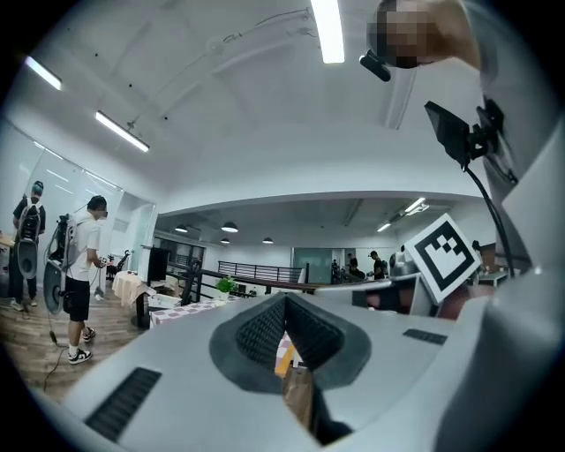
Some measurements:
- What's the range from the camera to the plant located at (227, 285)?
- 128.4 cm
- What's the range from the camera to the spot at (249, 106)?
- 189.3 cm
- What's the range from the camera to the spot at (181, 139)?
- 237.8 cm
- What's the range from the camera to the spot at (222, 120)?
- 213.9 cm
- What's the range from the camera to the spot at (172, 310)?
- 77.1 cm
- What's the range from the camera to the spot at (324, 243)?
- 644.9 cm
